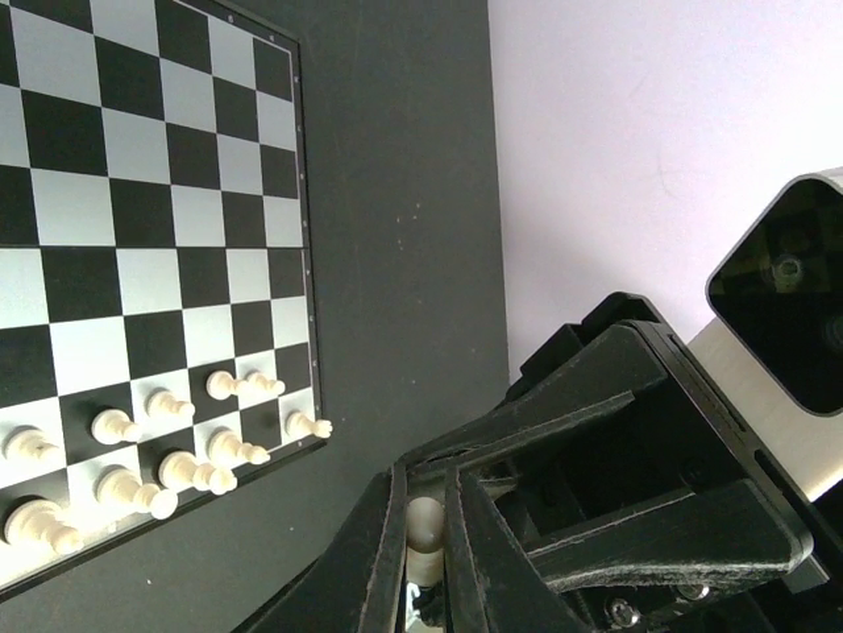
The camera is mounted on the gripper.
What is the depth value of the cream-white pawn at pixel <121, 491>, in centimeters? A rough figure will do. About 23 cm from the camera.
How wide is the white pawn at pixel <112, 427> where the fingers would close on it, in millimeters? My estimate is 15 mm.
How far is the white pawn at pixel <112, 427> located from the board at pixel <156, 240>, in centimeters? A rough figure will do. I get 9 cm.
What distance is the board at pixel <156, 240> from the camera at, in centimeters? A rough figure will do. Roughly 26 cm from the viewpoint.
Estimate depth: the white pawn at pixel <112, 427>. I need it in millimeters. Maybe 231 mm.
